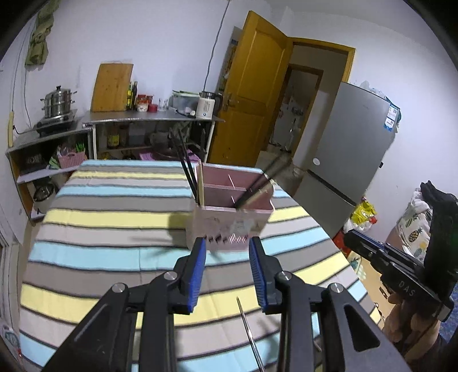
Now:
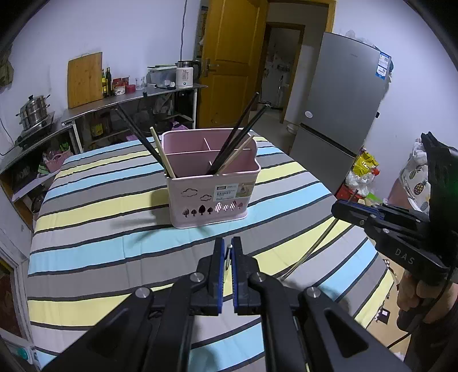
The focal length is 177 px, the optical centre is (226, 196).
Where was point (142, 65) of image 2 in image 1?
[167, 86]
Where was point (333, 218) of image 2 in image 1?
[329, 258]
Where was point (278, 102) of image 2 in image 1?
[288, 145]
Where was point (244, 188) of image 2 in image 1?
[258, 224]
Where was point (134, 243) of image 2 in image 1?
[151, 257]
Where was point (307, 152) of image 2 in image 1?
[310, 197]
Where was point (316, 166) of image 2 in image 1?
[318, 212]
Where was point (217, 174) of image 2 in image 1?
[239, 209]
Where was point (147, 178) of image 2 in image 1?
[166, 200]
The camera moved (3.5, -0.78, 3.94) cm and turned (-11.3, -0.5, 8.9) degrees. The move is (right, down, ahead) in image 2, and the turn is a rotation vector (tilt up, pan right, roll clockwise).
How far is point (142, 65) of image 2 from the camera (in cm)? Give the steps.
In image 1: (167, 86)
Lens distortion: too large to triangulate
Estimated depth ≈ 111.4 cm
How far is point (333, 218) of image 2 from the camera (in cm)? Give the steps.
In image 1: (329, 258)
Lens distortion: too large to triangulate
Estimated depth ≈ 35.2 cm
